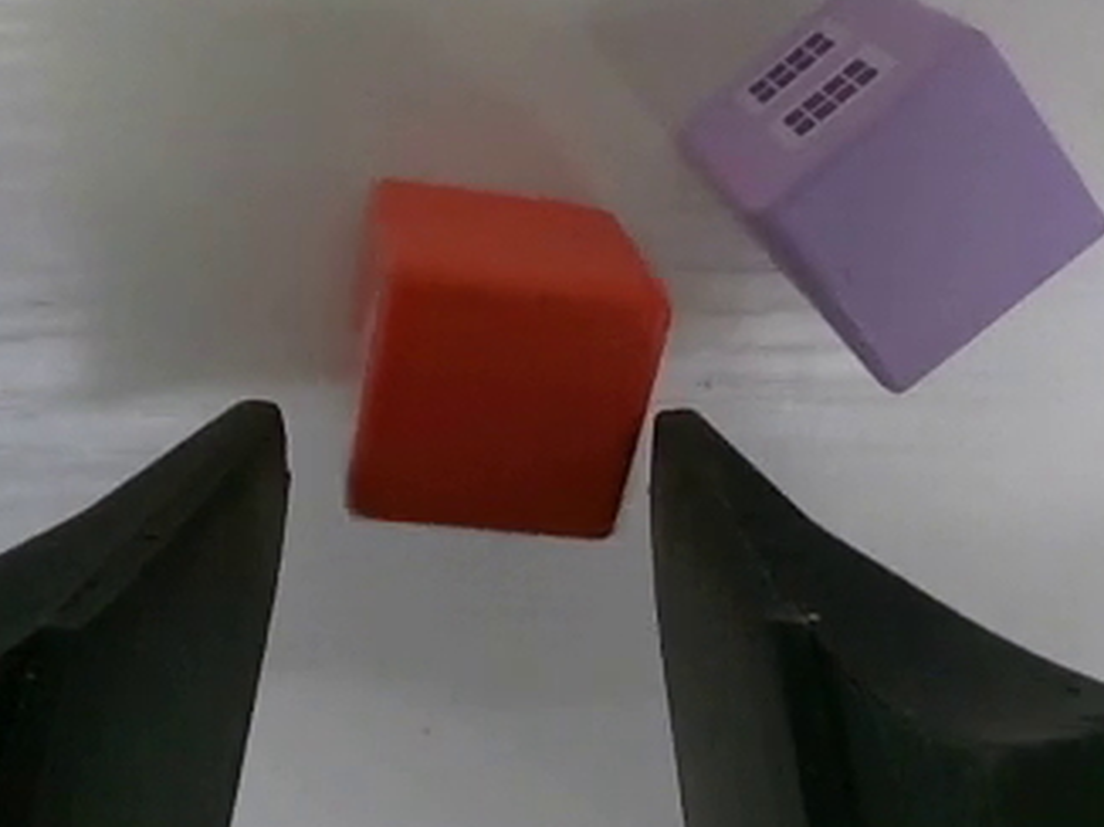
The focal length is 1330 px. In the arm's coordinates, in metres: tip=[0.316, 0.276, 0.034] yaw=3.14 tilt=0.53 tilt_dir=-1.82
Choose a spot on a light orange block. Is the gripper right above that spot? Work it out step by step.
Light orange block: pixel (519, 313)
Where the gripper would land: (462, 439)
Offset right in the image ≈ 0.005 m
Offset up in the image ≈ 0.020 m
Image right, in the arm's axes = (cos(yaw), sin(yaw)) = (cos(3.14), sin(3.14)) = (-1.000, 0.002)
Image up, in the arm's axes = (-sin(yaw), cos(yaw)) = (-0.002, -1.000)
Move = offset right × image right + offset up × image up = 0.005 × (-1.000, 0.002) + 0.020 × (-0.002, -1.000) = (-0.005, -0.020) m
New position = tip + move = (0.316, 0.276) + (-0.005, -0.020) = (0.311, 0.256) m
Distance to move = √((-0.005)² + (-0.020)²) = 0.021 m
Lined up (within 0.02 m)? 0.021 ≥ 0.02, so no
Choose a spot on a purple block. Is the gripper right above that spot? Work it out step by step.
Purple block: pixel (885, 157)
Where the gripper would land: (462, 439)
Offset right in the image ≈ 0.044 m
Offset up in the image ≈ 0.033 m
Image right, in the arm's axes = (cos(yaw), sin(yaw)) = (cos(3.14), sin(3.14)) = (-1.000, 0.002)
Image up, in the arm's axes = (-sin(yaw), cos(yaw)) = (-0.002, -1.000)
Move = offset right × image right + offset up × image up = 0.044 × (-1.000, 0.002) + 0.033 × (-0.002, -1.000) = (-0.044, -0.033) m
New position = tip + move = (0.316, 0.276) + (-0.044, -0.033) = (0.272, 0.243) m
Distance to move = √((-0.044)² + (-0.033)²) = 0.055 m
Lined up (within 0.02 m)? 0.055 ≥ 0.02, so no
